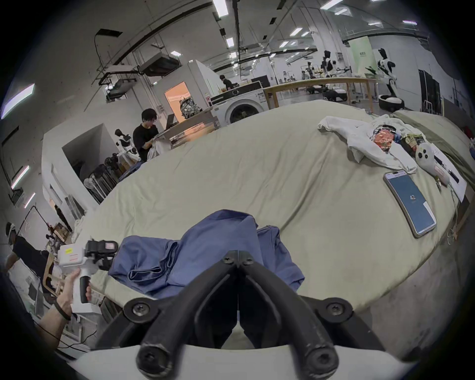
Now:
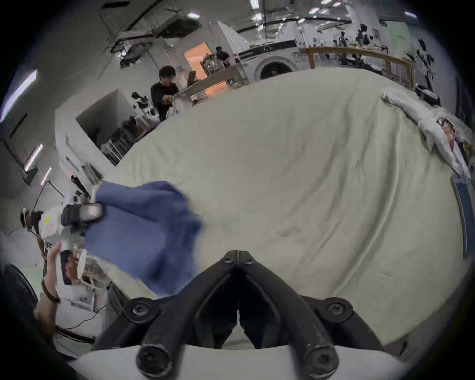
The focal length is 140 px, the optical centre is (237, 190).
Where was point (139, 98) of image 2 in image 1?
[121, 135]
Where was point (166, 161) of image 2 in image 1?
[149, 200]
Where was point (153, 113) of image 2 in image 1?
[134, 152]
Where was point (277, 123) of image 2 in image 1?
[229, 168]
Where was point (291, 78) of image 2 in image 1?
[252, 121]
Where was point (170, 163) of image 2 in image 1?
[152, 202]
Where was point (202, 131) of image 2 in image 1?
[177, 176]
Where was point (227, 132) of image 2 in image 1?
[194, 177]
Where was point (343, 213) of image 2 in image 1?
[260, 225]
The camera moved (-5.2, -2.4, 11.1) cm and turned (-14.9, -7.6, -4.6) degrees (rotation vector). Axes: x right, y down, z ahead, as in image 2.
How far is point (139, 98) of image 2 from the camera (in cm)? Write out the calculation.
In image 1: (121, 135)
Lens distortion: too large to triangulate
Estimated depth ~ 262.4 cm
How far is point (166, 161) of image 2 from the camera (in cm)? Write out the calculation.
In image 1: (149, 200)
Lens distortion: too large to triangulate
Estimated depth ~ 40.3 cm
